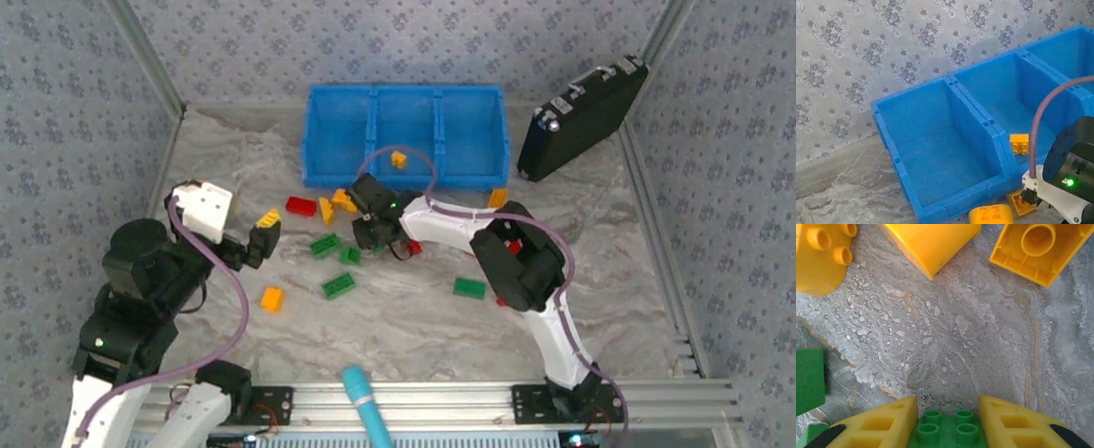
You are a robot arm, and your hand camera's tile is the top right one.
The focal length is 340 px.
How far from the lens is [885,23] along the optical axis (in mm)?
634

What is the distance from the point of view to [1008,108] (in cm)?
70.7

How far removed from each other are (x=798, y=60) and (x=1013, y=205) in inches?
17.55

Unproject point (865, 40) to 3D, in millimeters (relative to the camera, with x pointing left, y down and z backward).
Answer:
(150, -133, -635)

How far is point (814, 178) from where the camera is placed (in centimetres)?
64.7

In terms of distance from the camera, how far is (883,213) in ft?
1.806

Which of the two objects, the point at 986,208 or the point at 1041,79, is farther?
the point at 1041,79

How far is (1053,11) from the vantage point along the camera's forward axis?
77.2cm

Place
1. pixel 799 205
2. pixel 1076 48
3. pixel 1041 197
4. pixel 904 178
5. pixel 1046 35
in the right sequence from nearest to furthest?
pixel 1041 197 < pixel 904 178 < pixel 799 205 < pixel 1076 48 < pixel 1046 35

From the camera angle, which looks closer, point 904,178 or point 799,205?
point 904,178

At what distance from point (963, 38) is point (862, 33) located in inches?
8.28

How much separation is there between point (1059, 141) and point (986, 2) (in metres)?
0.448

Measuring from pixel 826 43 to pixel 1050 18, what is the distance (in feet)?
1.610

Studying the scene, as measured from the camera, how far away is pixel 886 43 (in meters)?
0.655

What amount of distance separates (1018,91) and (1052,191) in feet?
1.166

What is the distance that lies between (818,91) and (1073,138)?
19.93 inches

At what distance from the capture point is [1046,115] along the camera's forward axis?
25.03 inches

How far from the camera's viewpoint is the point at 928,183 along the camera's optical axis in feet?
1.912

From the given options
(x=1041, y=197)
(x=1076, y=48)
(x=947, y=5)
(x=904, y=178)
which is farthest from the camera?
(x=1076, y=48)

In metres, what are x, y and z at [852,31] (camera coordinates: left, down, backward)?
(0.169, -0.146, -0.616)

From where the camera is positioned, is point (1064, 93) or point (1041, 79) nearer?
point (1064, 93)

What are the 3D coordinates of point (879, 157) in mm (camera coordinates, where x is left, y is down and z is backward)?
(129, 89, -662)

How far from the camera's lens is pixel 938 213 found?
1.562ft
